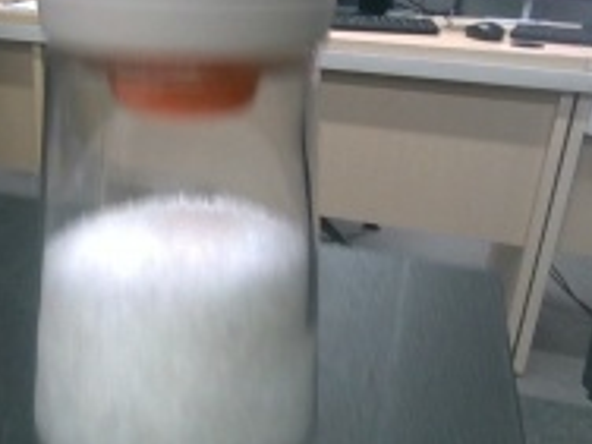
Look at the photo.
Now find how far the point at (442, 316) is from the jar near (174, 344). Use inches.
5.4 inches.
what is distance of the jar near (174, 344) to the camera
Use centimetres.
12.8 centimetres.
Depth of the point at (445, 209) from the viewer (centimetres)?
142.2 centimetres.
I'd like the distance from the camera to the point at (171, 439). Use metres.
0.132 metres.
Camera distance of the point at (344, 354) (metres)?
0.218 metres.
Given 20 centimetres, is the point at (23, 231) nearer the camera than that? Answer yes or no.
No.
